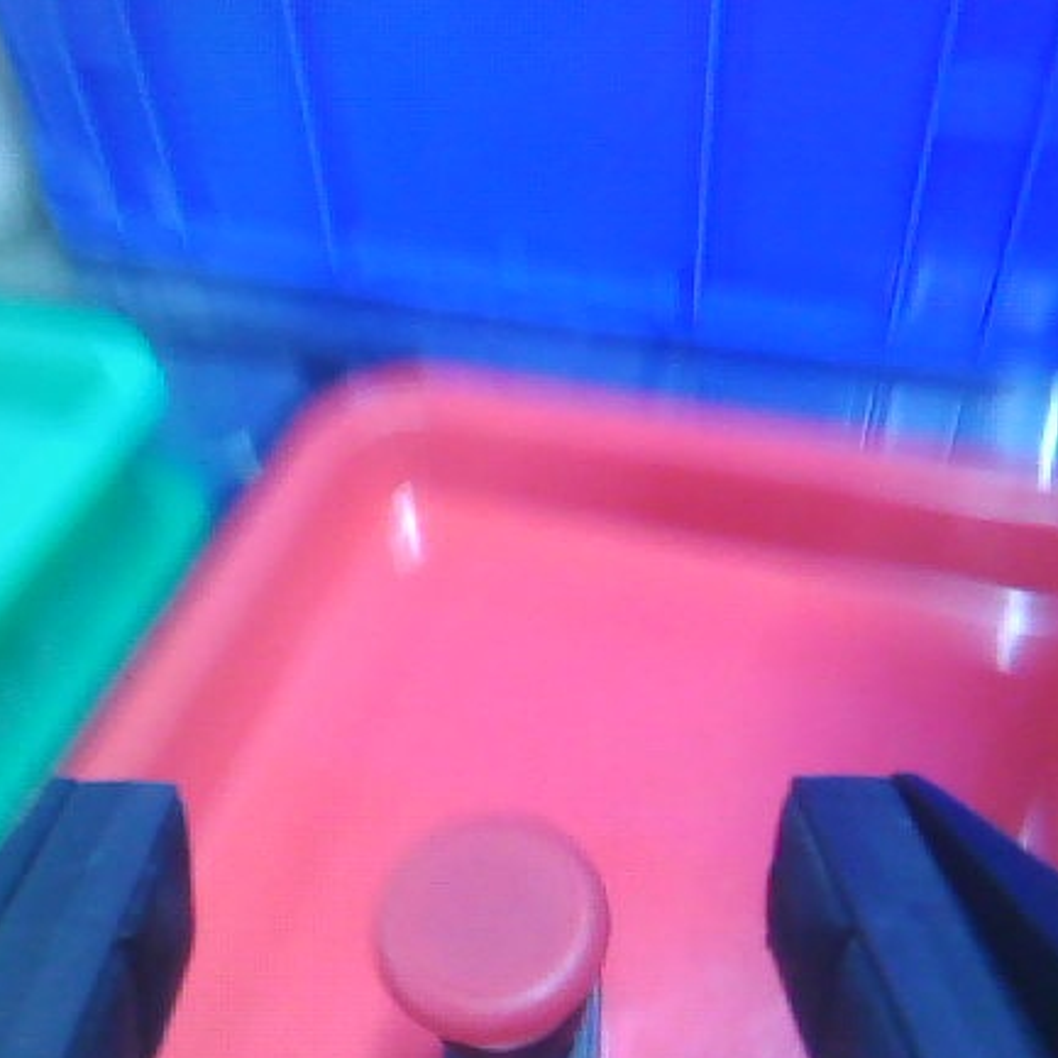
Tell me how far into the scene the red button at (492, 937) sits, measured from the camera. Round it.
about 0.19 m
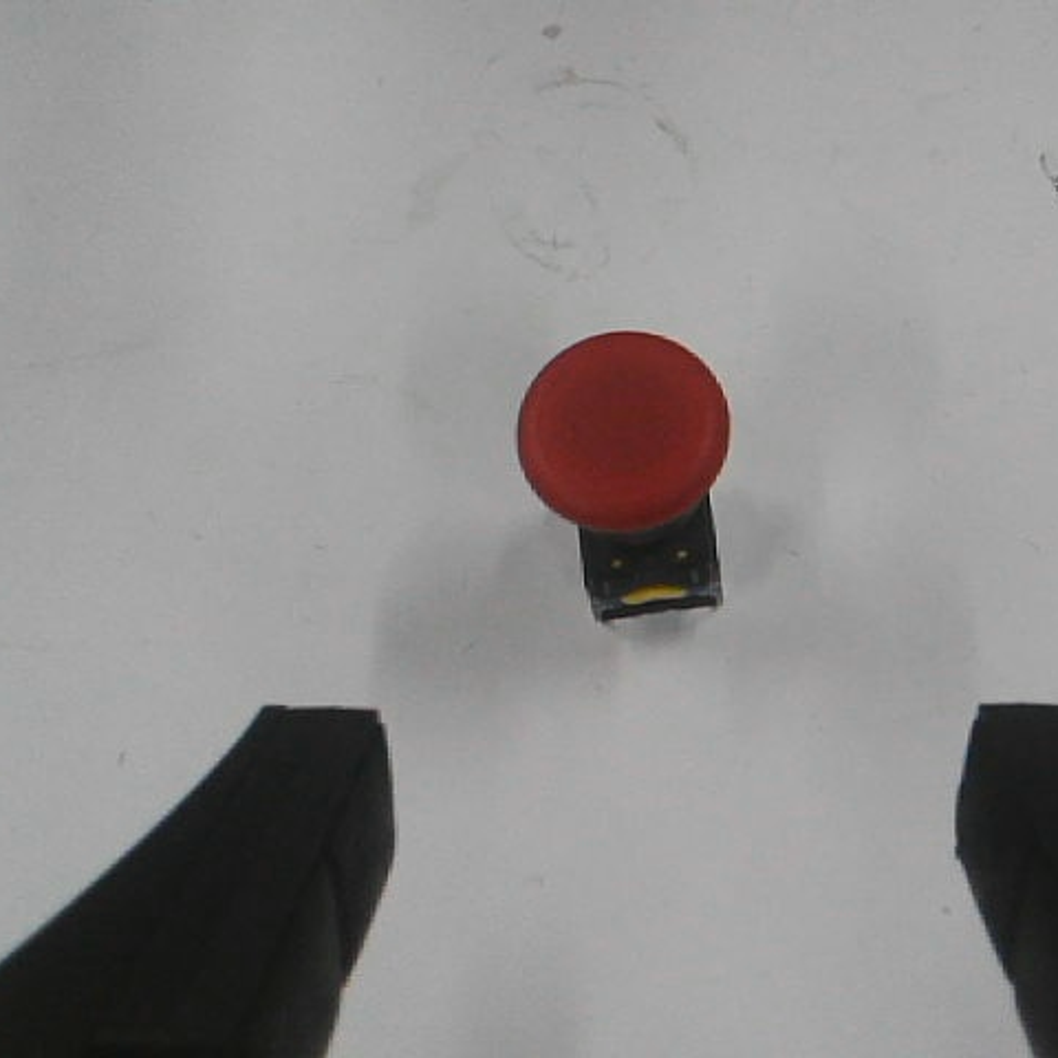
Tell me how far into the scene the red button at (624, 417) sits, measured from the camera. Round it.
about 0.19 m
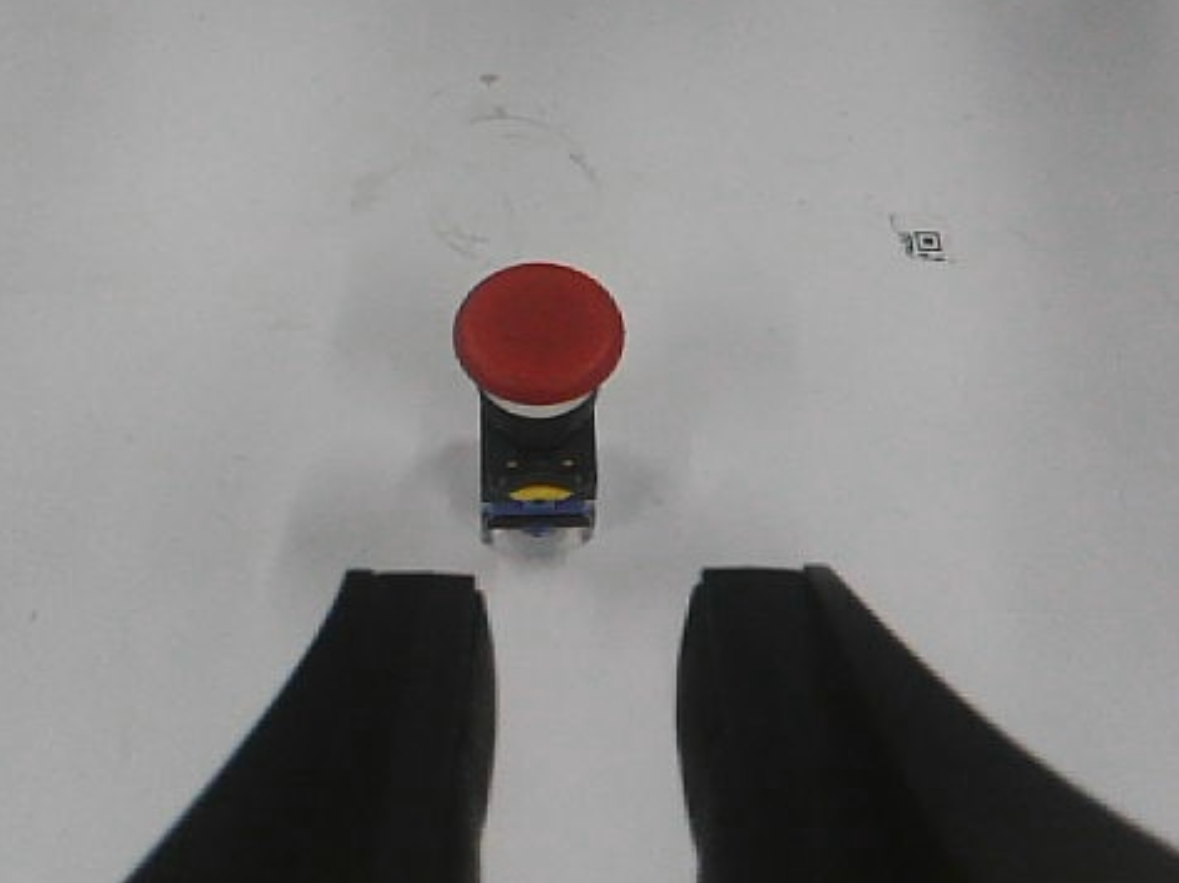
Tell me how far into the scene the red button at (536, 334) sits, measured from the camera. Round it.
about 0.27 m
